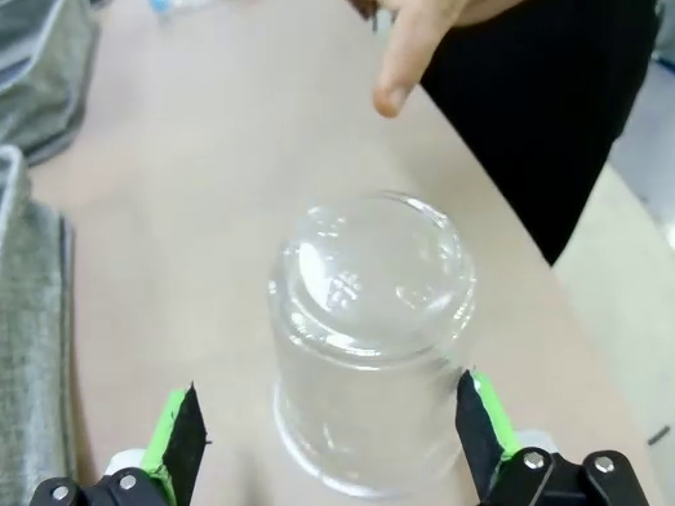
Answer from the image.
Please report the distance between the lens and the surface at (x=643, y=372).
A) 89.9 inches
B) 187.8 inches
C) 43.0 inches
C) 43.0 inches
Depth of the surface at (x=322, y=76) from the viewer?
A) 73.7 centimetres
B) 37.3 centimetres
B) 37.3 centimetres
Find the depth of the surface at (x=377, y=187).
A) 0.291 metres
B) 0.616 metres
A) 0.291 metres
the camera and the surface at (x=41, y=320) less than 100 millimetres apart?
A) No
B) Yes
A) No
